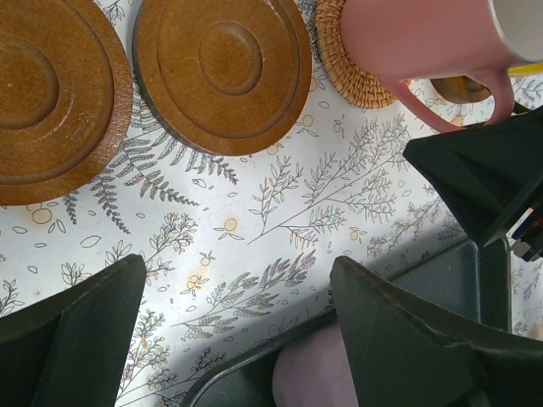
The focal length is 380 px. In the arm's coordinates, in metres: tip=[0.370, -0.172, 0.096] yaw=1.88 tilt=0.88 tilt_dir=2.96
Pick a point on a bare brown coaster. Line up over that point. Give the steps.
Bare brown coaster: pixel (222, 54)
Where the gripper would land: (167, 230)
Error right in the image ≈ 0.032 m
Error up in the image ≈ 0.101 m
Image right, in the arm's axes = (cos(yaw), sin(yaw)) = (cos(1.88), sin(1.88)) = (-0.304, 0.953)
Image up, in the arm's axes = (-sin(yaw), cos(yaw)) = (-0.953, -0.304)
Move = error right · image right + error up · image up = 0.032 · (-0.304, 0.953) + 0.101 · (-0.953, -0.304) = (-0.106, 0.000) m
Goal = tip + move = (0.370, -0.172) + (-0.106, 0.000) = (0.264, -0.172) m
Distance to move = √((-0.106)² + 0.000²) = 0.106 m
Lined up already (within 0.02 m)? 0.106 ≥ 0.02, so no
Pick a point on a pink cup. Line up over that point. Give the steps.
Pink cup: pixel (411, 25)
Where the gripper would land: (167, 230)
Error right in the image ≈ 0.110 m
Error up in the image ≈ 0.112 m
Image right, in the arm's axes = (cos(yaw), sin(yaw)) = (cos(1.88), sin(1.88)) = (-0.304, 0.953)
Image up, in the arm's axes = (-sin(yaw), cos(yaw)) = (-0.953, -0.304)
Move = error right · image right + error up · image up = 0.110 · (-0.304, 0.953) + 0.112 · (-0.953, -0.304) = (-0.140, 0.071) m
Goal = tip + move = (0.370, -0.172) + (-0.140, 0.071) = (0.230, -0.101) m
Distance to move = √((-0.140)² + 0.071²) = 0.157 m
Lined up already (within 0.02 m)? 0.157 ≥ 0.02, so no
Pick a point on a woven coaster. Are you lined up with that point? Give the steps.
Woven coaster: pixel (358, 86)
Where the gripper would land: (167, 230)
Error right in the image ≈ 0.135 m
Error up in the image ≈ 0.093 m
Image right, in the arm's axes = (cos(yaw), sin(yaw)) = (cos(1.88), sin(1.88)) = (-0.304, 0.953)
Image up, in the arm's axes = (-sin(yaw), cos(yaw)) = (-0.953, -0.304)
Move = error right · image right + error up · image up = 0.135 · (-0.304, 0.953) + 0.093 · (-0.953, -0.304) = (-0.130, 0.100) m
Goal = tip + move = (0.370, -0.172) + (-0.130, 0.100) = (0.240, -0.072) m
Distance to move = √((-0.130)² + 0.100²) = 0.164 m
Lined up (within 0.02 m)? 0.164 ≥ 0.02, so no
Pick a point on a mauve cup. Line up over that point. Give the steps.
Mauve cup: pixel (313, 380)
Where the gripper would land: (167, 230)
Error right in the image ≈ 0.075 m
Error up in the image ≈ -0.092 m
Image right, in the arm's axes = (cos(yaw), sin(yaw)) = (cos(1.88), sin(1.88)) = (-0.304, 0.953)
Image up, in the arm's axes = (-sin(yaw), cos(yaw)) = (-0.953, -0.304)
Move = error right · image right + error up · image up = 0.075 · (-0.304, 0.953) + (-0.092) · (-0.953, -0.304) = (0.065, 0.099) m
Goal = tip + move = (0.370, -0.172) + (0.065, 0.099) = (0.435, -0.073) m
Distance to move = √(0.065² + 0.099²) = 0.118 m
Lined up already (within 0.02 m)? 0.118 ≥ 0.02, so no
